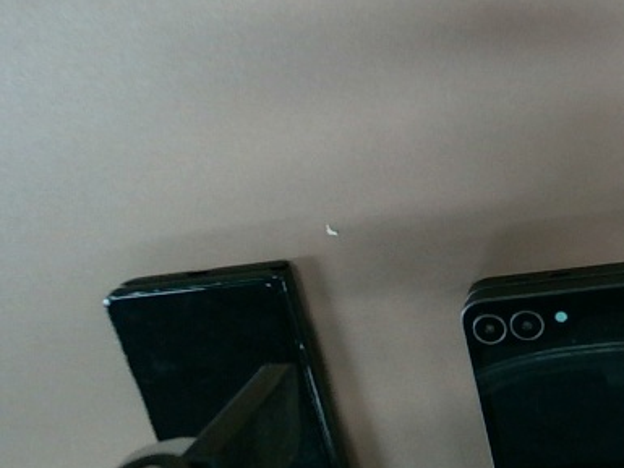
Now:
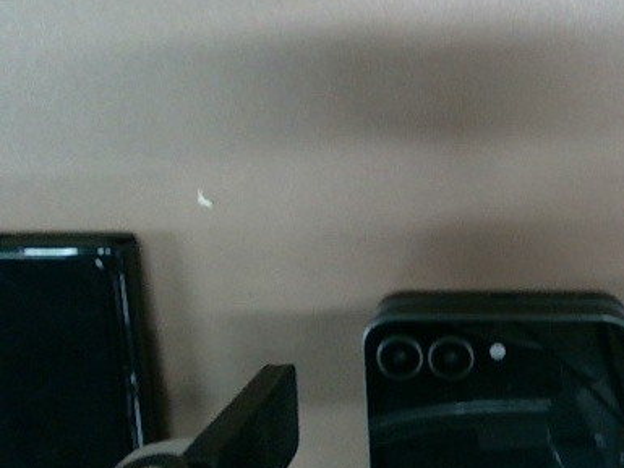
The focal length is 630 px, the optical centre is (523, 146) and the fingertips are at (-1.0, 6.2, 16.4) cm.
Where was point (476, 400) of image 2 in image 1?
[551, 349]
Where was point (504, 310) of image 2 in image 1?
[562, 284]
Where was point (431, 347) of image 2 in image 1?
[511, 319]
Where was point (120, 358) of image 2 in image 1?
[296, 351]
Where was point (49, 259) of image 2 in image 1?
[235, 286]
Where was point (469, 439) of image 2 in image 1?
[551, 381]
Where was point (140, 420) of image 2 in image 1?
[318, 397]
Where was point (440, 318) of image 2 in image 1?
[514, 297]
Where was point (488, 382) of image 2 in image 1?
[557, 338]
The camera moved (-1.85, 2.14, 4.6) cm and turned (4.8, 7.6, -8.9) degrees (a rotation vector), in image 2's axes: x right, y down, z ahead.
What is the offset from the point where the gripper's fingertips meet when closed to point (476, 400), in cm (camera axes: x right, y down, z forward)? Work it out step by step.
Match in image 1: (551, 349)
Lens distortion: small
Corrected for the turn = (551, 349) rotated by (-4.8, -7.6, 8.9) degrees = (430, 406)
Shift in x = 430 - 476 = -46 px
Pixels from centre = 430 - 523 = -93 px
Depth = (focal length * move right - pixels from centre * move ahead) / shift = (630 * (-1.85) - (-93) * 4.6) / (-46) = (-1165.5 - (-427.8)) / (-46) = -737.7 / (-46) = 16.0 cm
Right of the camera = (x - centre x) * depth / focal length = (476 - 523) * 16.0 / 630 = -1.2 cm
Down from the camera = (y - centre y) * depth / focal length = (400 - 146) * 16.0 / 630 = 6.5 cm
Offset = (right, down, depth) - fingertips = (-1.2, 6.5, 16.0) - (-1.0, 6.2, 16.4) = (-0.2, 0.3, -0.4) cm
Would closing now pinch that exact spot? yes
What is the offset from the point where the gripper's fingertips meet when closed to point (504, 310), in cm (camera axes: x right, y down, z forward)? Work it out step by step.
Match in image 1: (562, 284)
Lens distortion: small
Corrected for the turn = (562, 284) rotated by (-4.8, -7.6, 8.9) degrees = (452, 339)
Shift in x = 452 - 504 = -52 px
Pixels from centre = 452 - 523 = -71 px
Depth = (focal length * move right - pixels from centre * move ahead) / shift = (630 * (-1.85) - (-71) * 4.6) / (-52) = (-1165.5 - (-326.6)) / (-52) = -838.9 / (-52) = 16.1 cm
Right of the camera = (x - centre x) * depth / focal length = (504 - 523) * 16.1 / 630 = -0.5 cm
Down from the camera = (y - centre y) * depth / focal length = (310 - 146) * 16.1 / 630 = 4.2 cm
Offset = (right, down, depth) - fingertips = (-0.5, 4.2, 16.1) - (-1.0, 6.2, 16.4) = (0.5, -2.0, -0.3) cm
Would closing now pinch that exact spot? no
